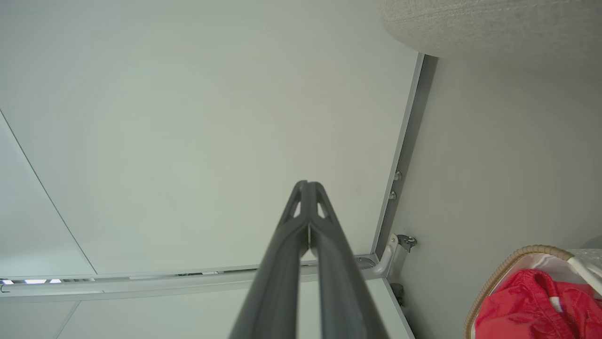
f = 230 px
How far is the surface at column 547, row 301 from me, looking through this camera? Tell me briefly.
About 288 mm from the camera.
Tell me which of the surface at column 392, row 114 and the surface at column 153, row 65 sits nearer to the lens. Tell me briefly.
The surface at column 153, row 65 sits closer.
Distance from camera to the surface at column 126, row 316: does it exceed 300 mm? Reply YES or NO.
YES
Say how far the surface at column 453, row 204 is from the surface at column 89, row 51. Tell me briefly.
Estimated: 1037 mm.
Are the camera and the surface at column 453, row 204 separated by more than 300 mm? Reply YES or NO.
YES
What's the 3D distance the surface at column 547, row 301 to the surface at column 126, row 316? Tell me briefly.
Best guess: 1058 mm.
Estimate how far the surface at column 364, row 157 lies from the surface at column 392, row 114 in the physical scene. Tell me briefly.
The distance is about 165 mm.
Does the surface at column 364, row 157 lie beyond 600 mm of the camera? Reply YES or NO.
YES
